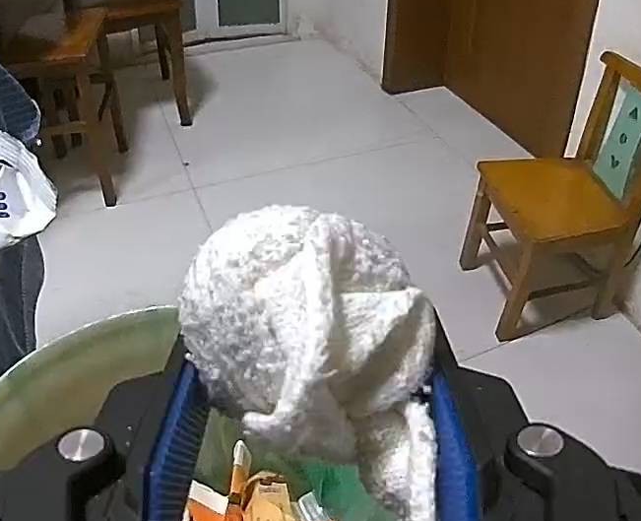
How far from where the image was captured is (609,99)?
110.4 cm

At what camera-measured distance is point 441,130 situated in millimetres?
1873

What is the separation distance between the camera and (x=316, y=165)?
1713 mm

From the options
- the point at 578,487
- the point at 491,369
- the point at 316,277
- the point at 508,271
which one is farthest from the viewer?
the point at 508,271

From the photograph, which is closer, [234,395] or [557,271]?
[234,395]

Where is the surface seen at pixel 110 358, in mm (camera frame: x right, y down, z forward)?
(-112, 54, 310)

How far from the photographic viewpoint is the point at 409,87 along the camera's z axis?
2080 mm

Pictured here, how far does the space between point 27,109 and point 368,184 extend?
3.485 ft

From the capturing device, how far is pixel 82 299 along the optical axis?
1.284m

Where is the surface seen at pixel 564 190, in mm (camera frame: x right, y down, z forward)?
(496, -133, 1151)

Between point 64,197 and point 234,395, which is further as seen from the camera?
point 64,197

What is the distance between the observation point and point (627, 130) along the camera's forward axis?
1.057m

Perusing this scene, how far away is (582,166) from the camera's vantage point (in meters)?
1.215

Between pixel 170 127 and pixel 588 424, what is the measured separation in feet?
4.866

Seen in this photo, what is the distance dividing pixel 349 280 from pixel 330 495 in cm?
28.6

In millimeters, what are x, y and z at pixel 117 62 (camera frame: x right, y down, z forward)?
(-790, -753, 2158)

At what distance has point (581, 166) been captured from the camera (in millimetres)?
1215

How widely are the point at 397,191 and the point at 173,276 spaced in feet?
2.107

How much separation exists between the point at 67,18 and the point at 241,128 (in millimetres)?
647

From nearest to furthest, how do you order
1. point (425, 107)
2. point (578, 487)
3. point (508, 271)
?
1. point (578, 487)
2. point (508, 271)
3. point (425, 107)

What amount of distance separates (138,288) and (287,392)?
50.97 inches

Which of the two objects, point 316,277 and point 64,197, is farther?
point 64,197

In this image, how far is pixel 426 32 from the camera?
1.957m
